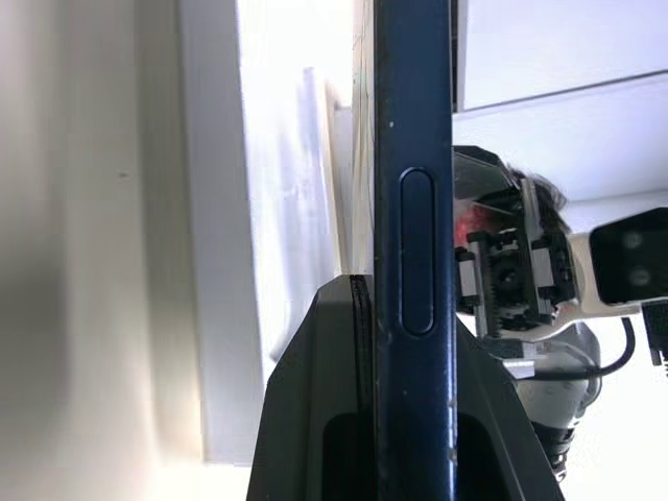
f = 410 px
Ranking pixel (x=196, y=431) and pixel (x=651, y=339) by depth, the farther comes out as pixel (x=651, y=339).
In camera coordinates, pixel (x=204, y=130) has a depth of 147 mm.
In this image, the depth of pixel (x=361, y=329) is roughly 71 mm.
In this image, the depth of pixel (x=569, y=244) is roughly 209 mm.
